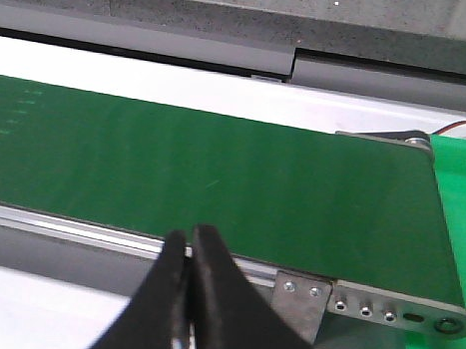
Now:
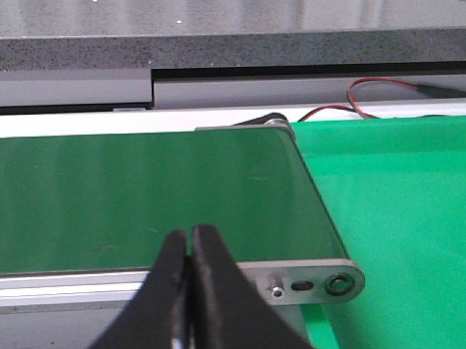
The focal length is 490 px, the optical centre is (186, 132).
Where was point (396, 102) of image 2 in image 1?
out of view
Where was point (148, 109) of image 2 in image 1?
[284, 82]
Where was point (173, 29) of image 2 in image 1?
[329, 12]
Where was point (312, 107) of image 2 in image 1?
[455, 116]
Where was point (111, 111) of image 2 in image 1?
[249, 77]
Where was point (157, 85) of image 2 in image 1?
[298, 61]
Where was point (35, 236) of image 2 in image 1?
[189, 210]
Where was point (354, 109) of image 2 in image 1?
out of view
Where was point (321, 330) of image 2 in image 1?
out of view
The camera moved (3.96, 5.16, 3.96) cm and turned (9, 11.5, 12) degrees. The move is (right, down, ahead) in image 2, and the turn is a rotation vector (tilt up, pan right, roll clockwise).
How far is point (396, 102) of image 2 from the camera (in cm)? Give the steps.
In image 1: out of view, so can't triangulate
Estimated depth ~ 59.1 cm
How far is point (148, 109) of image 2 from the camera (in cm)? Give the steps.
In image 1: (284, 82)
Lens distortion: small
Corrected for the turn = (284, 82) rotated by (-9, -11.5, -12) degrees = (180, 150)
Shift in y = 150 - 109 = 41 px
Pixels from centre = 150 - 132 = 18 px
Depth = (focal length * move down - pixels from centre * move ahead) / shift = (490 * 5.16 - 18 * 3.96) / 41 = (2528.4 - 71.28) / 41 = 2457.12 / 41 = 59.9 cm
